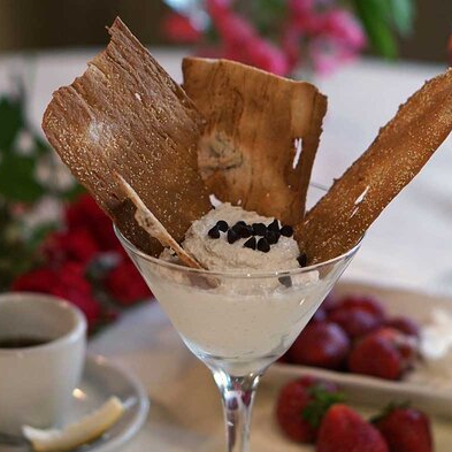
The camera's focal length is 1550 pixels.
distance from camera to the flower bouquet at 8,228: 93.4 cm
